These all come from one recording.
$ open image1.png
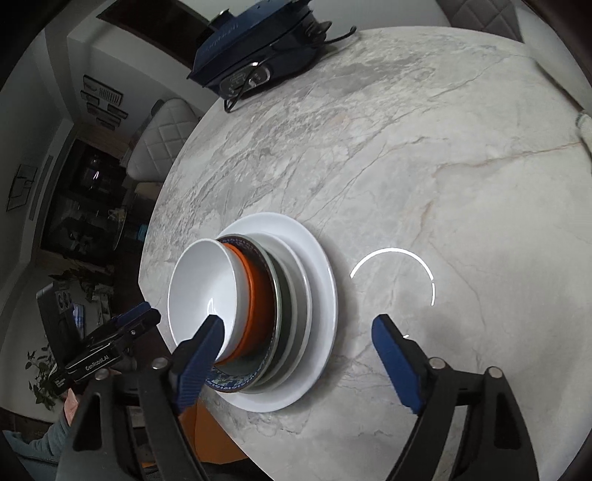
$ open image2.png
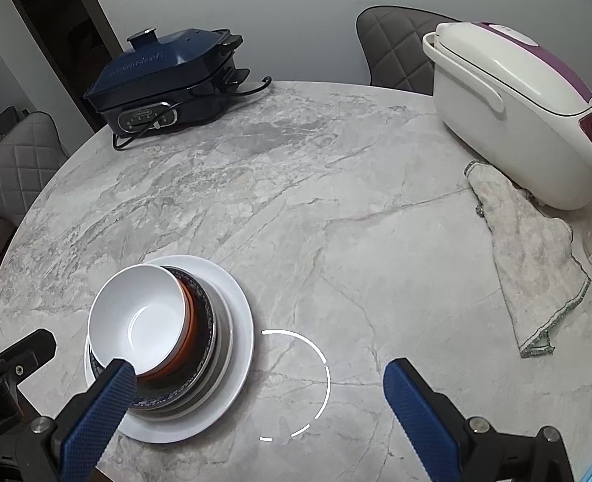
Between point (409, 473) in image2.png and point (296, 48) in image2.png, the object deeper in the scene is point (296, 48) in image2.png.
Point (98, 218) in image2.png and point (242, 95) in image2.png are 373 millimetres apart.
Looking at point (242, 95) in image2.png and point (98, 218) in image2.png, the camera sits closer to point (98, 218) in image2.png.
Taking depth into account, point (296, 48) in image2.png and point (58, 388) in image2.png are 1129 millimetres apart.
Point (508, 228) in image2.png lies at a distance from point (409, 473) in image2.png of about 295 millimetres.
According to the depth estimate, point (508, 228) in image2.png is 306 millimetres from the camera.
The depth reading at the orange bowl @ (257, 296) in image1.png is 161 millimetres.
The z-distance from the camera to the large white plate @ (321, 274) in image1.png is 192 millimetres.
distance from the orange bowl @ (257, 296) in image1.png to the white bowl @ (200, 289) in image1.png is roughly 91 millimetres
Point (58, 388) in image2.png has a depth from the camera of 286 millimetres.
